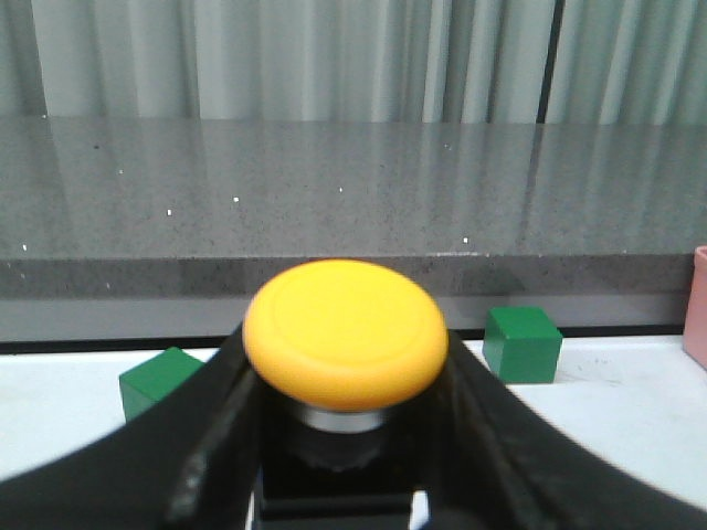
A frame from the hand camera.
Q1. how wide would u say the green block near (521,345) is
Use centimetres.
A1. 6.7

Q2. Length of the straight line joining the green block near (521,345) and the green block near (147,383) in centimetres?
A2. 29.1

